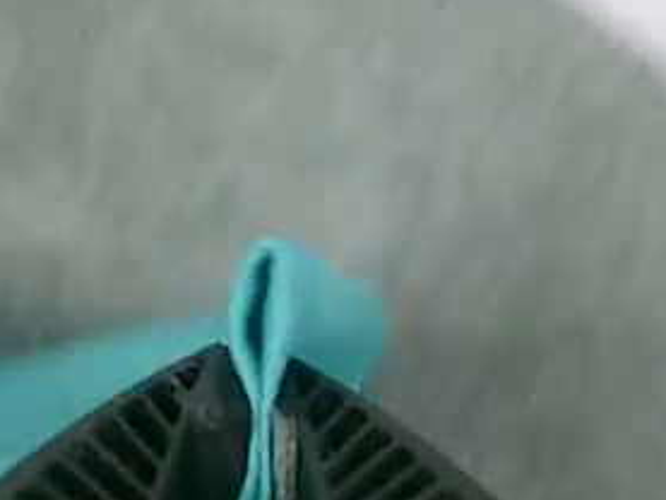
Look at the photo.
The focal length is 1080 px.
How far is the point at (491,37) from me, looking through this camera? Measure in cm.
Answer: 31.9 cm
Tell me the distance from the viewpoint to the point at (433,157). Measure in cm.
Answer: 30.2 cm
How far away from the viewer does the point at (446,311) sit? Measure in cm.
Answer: 29.2 cm
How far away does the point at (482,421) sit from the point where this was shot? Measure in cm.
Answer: 28.8 cm
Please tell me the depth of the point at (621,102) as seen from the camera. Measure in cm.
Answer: 32.9 cm
